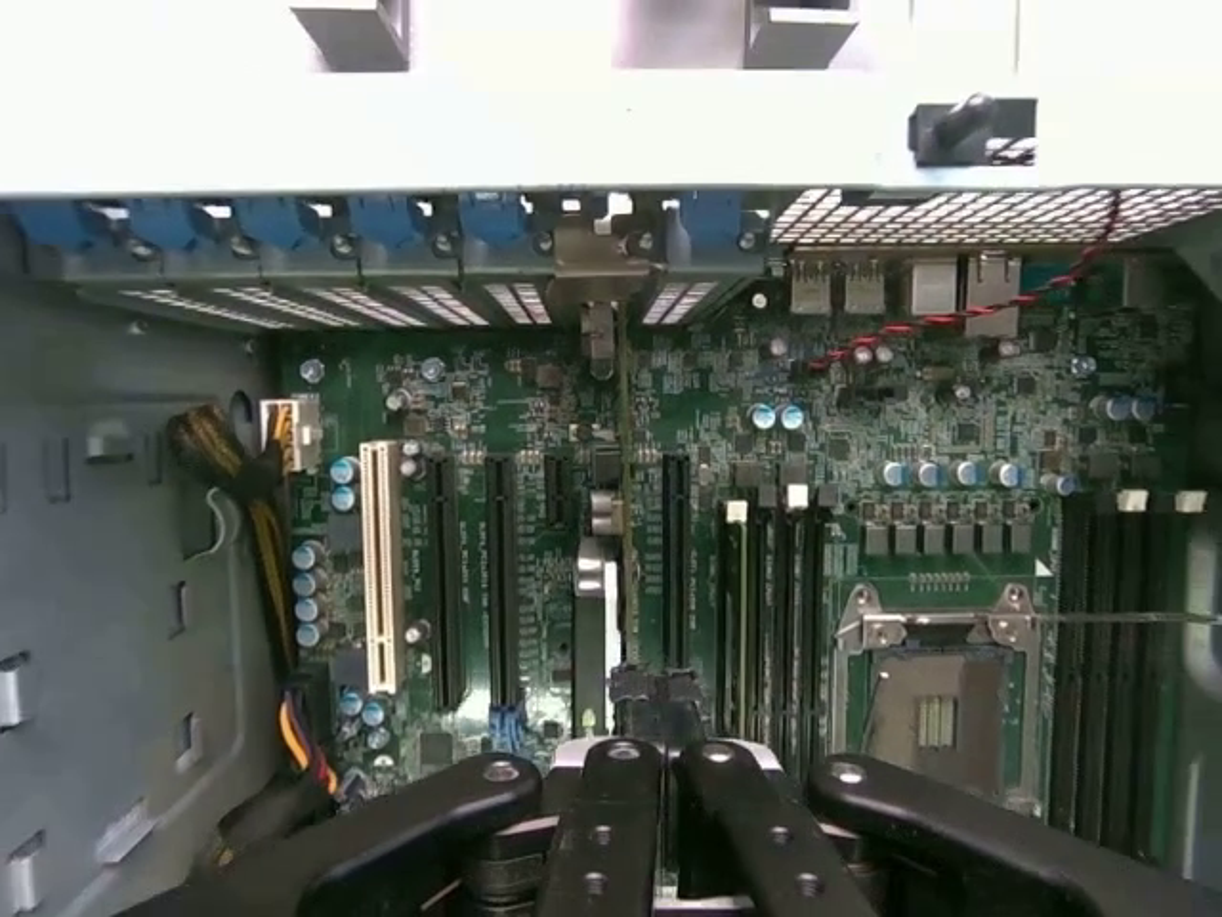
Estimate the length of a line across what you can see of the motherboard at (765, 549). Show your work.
Physical size ≈ 31.3 cm
Endpoints: (293, 560), (1171, 540)
Size in pixels = sqrt((1171 - 293)^2 + (560 - 540)^2) = 878 px
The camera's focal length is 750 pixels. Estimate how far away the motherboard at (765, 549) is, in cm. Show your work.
Distance from the camera = focal length * physical size / size in pixels = 750 * 31.3 / 878 = 26.7 cm
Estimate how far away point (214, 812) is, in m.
0.221
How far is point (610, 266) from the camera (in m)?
0.152
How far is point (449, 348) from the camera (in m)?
0.261
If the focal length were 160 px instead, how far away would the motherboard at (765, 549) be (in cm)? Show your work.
Distance from the camera = focal length * physical size / size in pixels = 160 * 31.3 / 878 = 5.7 cm
